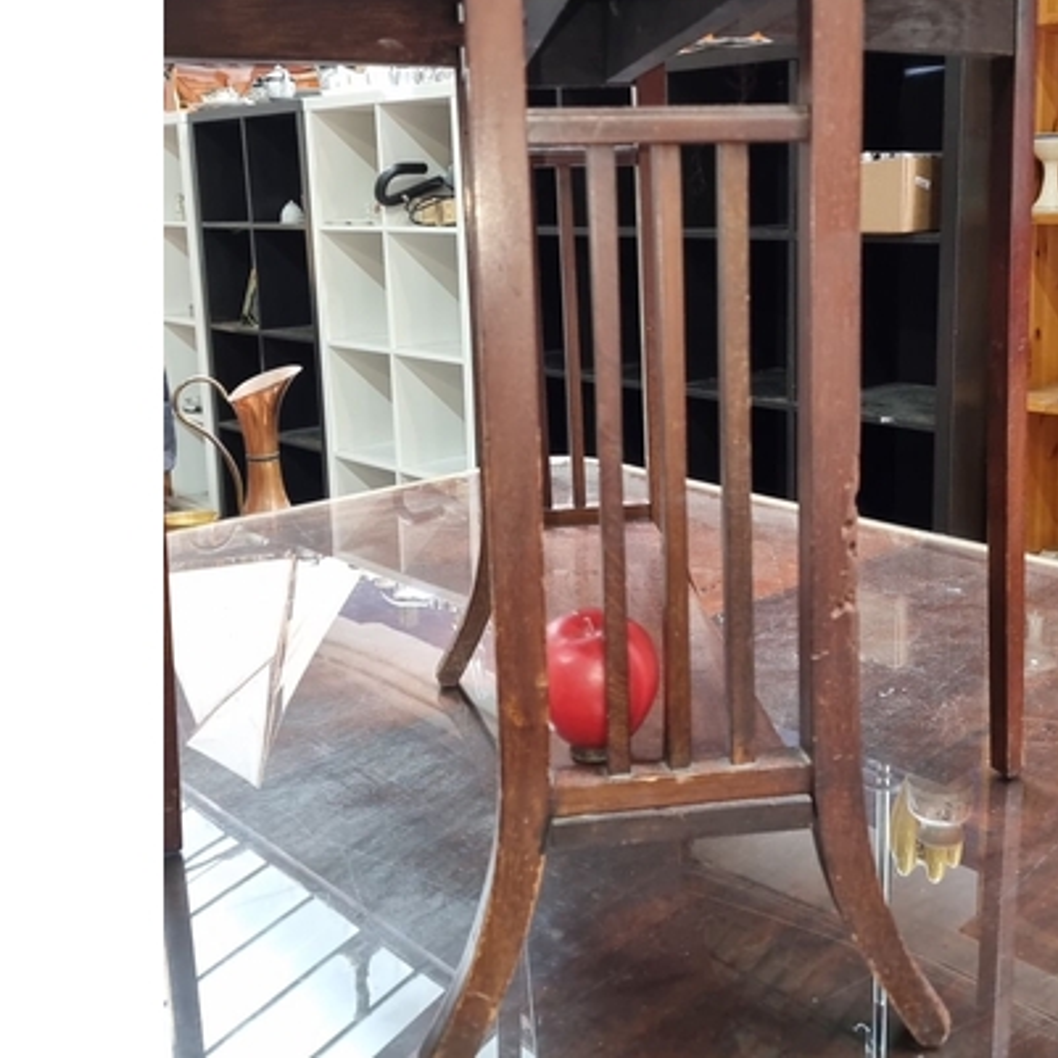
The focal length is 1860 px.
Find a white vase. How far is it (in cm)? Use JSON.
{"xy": [1054, 164], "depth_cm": 416.4}
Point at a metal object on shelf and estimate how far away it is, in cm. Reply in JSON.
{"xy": [254, 434], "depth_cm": 409.7}
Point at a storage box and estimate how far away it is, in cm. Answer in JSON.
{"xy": [898, 191], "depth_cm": 414.2}
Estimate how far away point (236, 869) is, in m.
2.391
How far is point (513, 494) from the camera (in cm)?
211.6
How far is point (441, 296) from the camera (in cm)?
552.0
